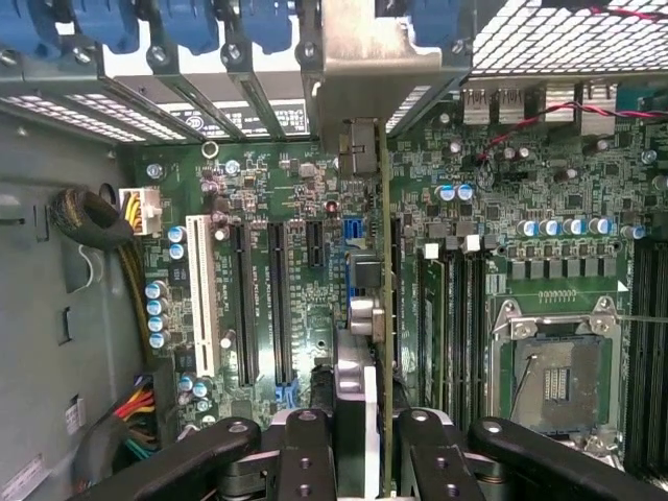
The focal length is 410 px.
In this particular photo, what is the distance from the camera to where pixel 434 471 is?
79 millimetres

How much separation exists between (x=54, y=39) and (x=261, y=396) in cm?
19.0

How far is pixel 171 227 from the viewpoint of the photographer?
0.22m

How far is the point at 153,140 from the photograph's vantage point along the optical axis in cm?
20.5

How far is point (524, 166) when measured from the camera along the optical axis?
224 millimetres

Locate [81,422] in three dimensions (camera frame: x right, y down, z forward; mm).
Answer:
(-109, 72, 176)

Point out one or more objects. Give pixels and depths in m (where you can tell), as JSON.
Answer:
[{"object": "gpu", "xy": [383, 314]}, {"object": "bare CPU socket", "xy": [559, 364], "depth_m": 0.234}, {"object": "motherboard", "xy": [262, 188], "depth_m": 0.222}]

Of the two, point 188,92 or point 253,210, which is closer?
point 188,92

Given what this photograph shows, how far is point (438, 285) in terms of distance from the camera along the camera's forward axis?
0.21 metres

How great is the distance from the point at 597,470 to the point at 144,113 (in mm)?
172

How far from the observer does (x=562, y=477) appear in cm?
8.1

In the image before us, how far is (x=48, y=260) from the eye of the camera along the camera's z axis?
0.16 meters

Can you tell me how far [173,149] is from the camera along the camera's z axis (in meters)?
0.22

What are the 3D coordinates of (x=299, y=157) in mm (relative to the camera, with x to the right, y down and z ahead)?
(-18, -53, 221)

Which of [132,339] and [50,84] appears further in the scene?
[132,339]

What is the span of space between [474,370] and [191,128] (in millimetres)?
195

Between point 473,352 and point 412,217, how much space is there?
0.08m
